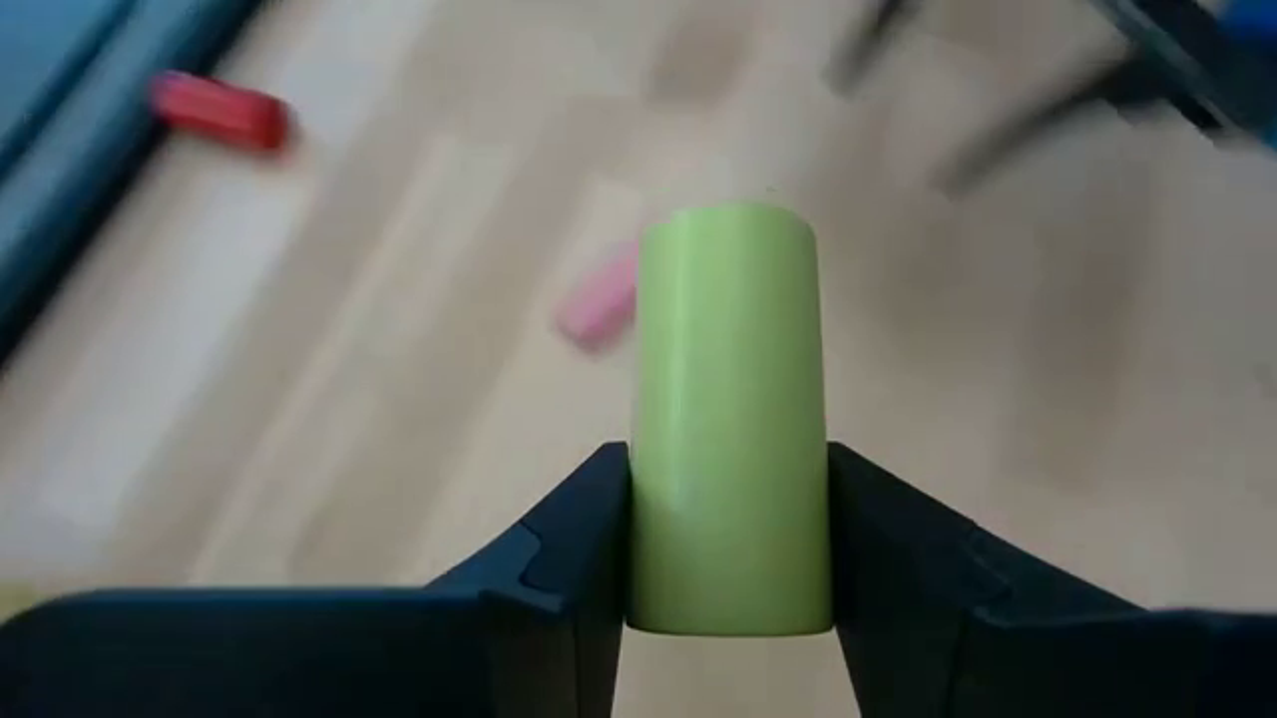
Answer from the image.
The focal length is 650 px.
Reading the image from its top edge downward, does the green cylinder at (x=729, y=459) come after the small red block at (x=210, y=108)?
Yes.
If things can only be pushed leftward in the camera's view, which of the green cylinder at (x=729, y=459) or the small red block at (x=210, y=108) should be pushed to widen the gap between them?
The small red block.
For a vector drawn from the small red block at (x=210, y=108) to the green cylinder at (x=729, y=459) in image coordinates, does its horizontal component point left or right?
Right.
